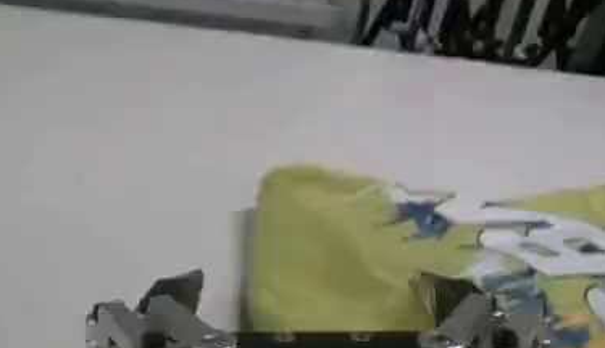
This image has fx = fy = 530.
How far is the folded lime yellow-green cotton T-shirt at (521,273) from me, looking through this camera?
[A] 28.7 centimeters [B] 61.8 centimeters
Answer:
A
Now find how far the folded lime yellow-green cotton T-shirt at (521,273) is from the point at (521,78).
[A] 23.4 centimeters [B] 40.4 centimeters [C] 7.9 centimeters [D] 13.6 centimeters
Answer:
B
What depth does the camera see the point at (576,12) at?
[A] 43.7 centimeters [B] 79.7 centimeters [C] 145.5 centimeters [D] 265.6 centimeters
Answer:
C
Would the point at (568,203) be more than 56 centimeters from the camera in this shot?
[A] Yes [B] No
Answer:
B
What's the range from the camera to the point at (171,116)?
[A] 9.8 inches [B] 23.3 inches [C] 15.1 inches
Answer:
C
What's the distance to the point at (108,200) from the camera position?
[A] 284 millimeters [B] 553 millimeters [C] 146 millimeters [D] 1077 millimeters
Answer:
A
